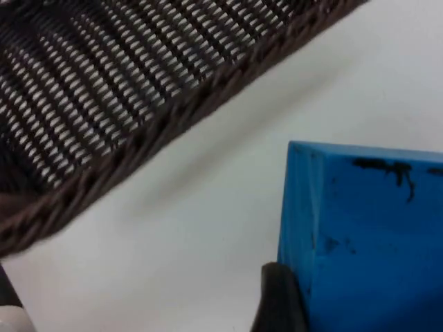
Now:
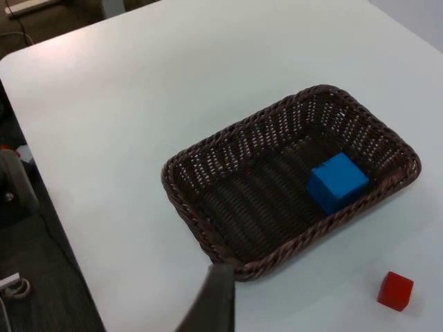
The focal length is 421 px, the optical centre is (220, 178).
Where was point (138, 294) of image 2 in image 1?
[77, 291]
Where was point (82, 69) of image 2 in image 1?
out of view
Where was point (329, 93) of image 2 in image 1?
out of view
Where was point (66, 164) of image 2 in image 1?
out of view
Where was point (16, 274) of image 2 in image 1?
out of view
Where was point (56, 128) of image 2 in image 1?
out of view
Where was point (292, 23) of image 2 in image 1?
out of view
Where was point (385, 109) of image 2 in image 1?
[376, 9]
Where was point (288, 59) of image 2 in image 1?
out of view
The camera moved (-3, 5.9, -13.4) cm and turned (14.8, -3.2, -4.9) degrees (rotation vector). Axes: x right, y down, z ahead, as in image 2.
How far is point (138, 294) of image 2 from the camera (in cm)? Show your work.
Match in image 1: (77, 291)
Lens distortion: small
Corrected for the turn = (77, 291) rotated by (-14.8, 3.2, 4.9) degrees = (74, 402)
Disparity in y = 402 - 294 = 108 px
Pixels from centre = 402 - 178 = 224 px
Depth = (focal length * move down - pixels from centre * move ahead) / disparity = (421 * 5.9 - 224 * (-13.4)) / 108 = (2483.9 - (-3001.6)) / 108 = 5485.5 / 108 = 50.8 cm
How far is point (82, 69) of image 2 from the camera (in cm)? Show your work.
Match in image 1: out of view, so can't triangulate
Depth by eye ~ 74.6 cm
